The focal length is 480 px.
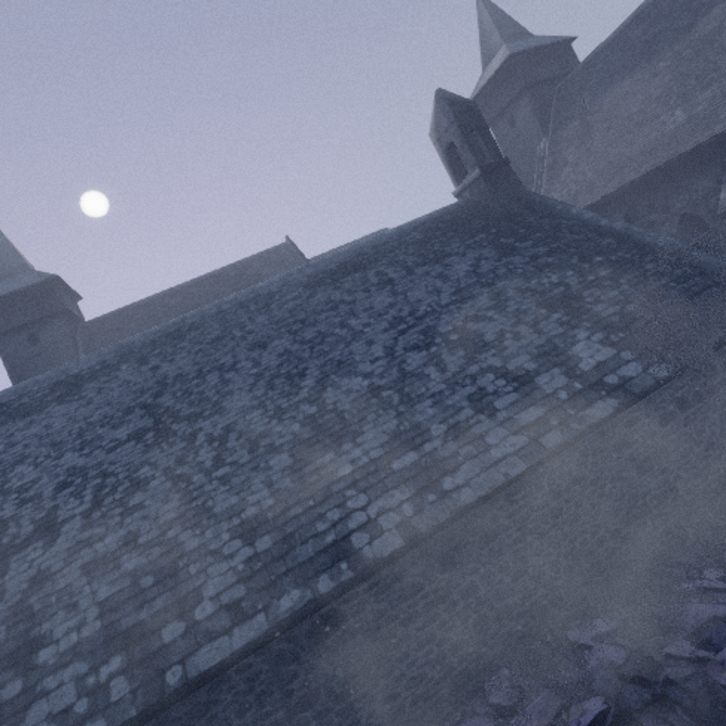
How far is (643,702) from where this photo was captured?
6.38 m

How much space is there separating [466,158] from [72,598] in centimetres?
1636

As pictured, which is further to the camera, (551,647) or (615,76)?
(615,76)

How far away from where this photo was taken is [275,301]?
13861 mm

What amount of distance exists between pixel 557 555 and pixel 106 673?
7668 millimetres

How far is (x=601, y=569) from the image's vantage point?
31.0 ft

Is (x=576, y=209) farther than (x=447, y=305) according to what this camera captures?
Yes

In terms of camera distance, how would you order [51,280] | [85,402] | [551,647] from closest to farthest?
[551,647] < [85,402] < [51,280]

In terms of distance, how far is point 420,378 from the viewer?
10807 mm

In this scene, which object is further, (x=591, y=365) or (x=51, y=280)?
(x=51, y=280)

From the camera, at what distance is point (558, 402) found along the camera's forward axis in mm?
9945

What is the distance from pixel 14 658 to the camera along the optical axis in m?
7.50

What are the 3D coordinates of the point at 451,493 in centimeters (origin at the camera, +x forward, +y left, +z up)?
(874, -154, -227)

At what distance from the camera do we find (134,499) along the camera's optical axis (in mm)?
9354

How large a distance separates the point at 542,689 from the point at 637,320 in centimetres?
784

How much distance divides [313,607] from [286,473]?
2495 mm

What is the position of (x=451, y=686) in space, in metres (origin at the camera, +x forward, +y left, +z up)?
(8.38, -1.43, -5.29)

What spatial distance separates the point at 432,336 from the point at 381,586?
19.0 ft

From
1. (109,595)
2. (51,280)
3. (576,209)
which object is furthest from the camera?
(51,280)

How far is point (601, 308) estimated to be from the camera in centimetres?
1183

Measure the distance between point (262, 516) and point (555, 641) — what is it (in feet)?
17.9

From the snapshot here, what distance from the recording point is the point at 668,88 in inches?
653

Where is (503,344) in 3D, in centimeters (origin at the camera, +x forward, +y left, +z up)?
(1130, -325, 48)
